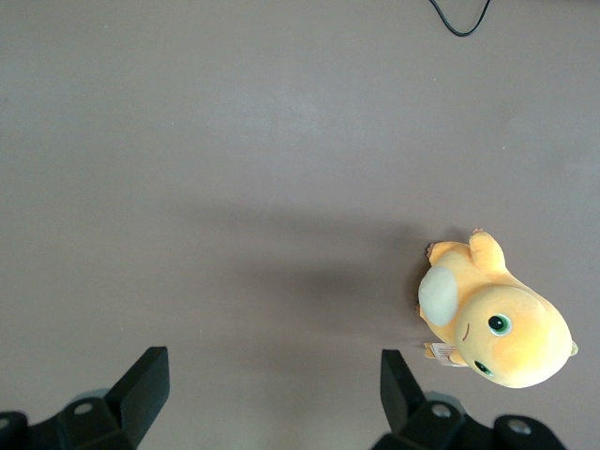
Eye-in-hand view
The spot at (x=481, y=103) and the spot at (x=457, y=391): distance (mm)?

Around 504 millimetres

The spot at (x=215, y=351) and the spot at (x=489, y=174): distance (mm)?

Around 524 millimetres

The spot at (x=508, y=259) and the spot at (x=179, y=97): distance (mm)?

Around 571 millimetres

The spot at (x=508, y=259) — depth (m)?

Around 0.608 metres

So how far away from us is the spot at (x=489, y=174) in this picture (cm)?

Around 57.3 centimetres

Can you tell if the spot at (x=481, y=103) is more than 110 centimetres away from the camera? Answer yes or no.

No

